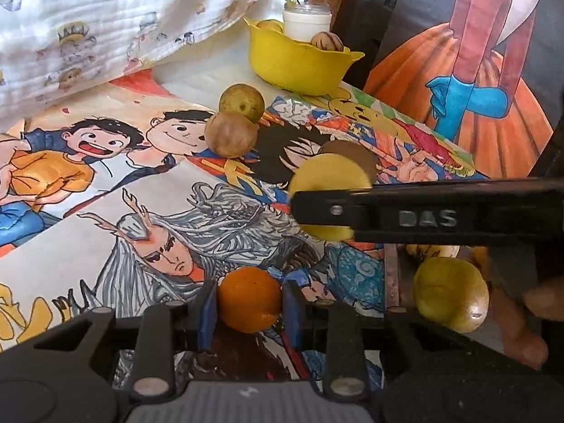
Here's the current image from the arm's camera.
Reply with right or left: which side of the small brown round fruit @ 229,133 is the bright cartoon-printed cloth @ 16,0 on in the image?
Left.

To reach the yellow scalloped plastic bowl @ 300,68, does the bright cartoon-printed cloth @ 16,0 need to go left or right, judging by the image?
Right.

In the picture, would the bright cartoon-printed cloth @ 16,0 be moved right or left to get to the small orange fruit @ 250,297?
Right.

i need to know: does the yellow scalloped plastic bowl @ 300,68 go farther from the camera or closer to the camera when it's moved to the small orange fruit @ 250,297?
Closer.

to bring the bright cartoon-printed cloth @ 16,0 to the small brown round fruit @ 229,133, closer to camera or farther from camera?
Farther.

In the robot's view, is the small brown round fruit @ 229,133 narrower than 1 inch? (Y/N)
N.

